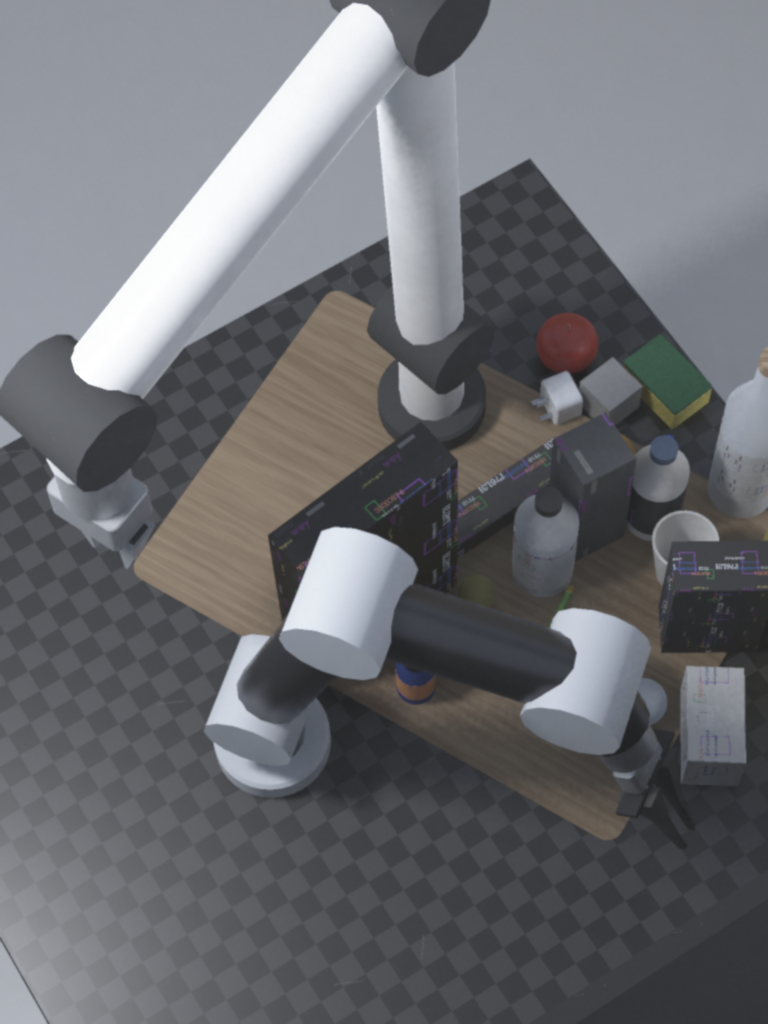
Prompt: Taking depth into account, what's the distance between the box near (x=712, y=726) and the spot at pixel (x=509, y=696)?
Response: about 0.39 m

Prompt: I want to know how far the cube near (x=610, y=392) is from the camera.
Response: about 2.62 m

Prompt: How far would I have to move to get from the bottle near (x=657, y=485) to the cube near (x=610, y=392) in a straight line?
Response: about 0.18 m

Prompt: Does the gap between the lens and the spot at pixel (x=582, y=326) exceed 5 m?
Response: no

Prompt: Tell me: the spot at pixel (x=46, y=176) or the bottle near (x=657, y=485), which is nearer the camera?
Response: the bottle near (x=657, y=485)

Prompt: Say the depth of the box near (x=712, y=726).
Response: about 2.42 m

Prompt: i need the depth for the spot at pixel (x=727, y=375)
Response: about 3.40 m

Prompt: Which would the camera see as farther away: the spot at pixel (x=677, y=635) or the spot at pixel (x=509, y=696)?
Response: the spot at pixel (x=677, y=635)

